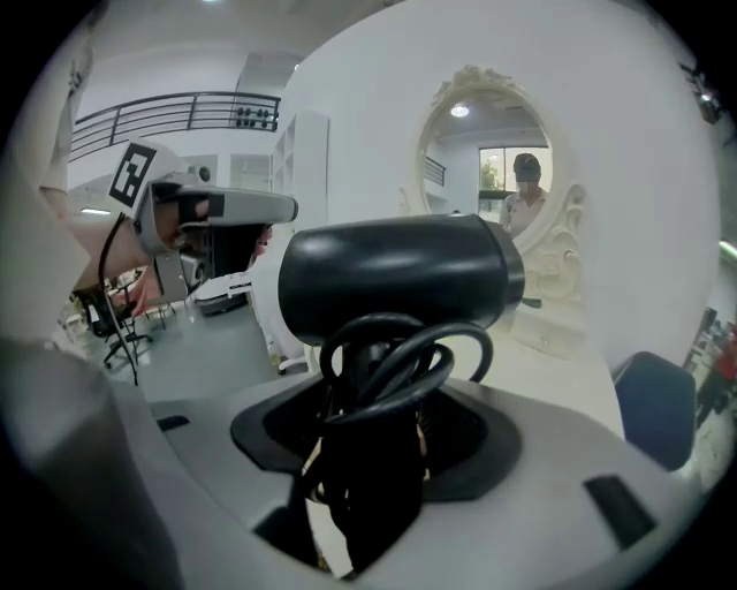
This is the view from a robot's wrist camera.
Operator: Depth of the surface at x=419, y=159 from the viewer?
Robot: 0.555 m
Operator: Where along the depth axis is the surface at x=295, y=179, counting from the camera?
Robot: 1.035 m
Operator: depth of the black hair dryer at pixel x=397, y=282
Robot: 0.088 m
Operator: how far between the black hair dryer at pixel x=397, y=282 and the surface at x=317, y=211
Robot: 1.344 m
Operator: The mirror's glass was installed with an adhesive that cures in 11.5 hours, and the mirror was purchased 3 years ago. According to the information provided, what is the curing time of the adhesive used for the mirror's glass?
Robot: The adhesive has a curing time of 11.5 hours.
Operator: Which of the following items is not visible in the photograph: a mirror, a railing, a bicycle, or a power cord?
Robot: Bicycle
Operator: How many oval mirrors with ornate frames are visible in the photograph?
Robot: One mirror
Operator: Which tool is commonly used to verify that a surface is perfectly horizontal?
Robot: A spirit level
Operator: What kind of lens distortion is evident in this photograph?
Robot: Wide-angle fisheye distortion
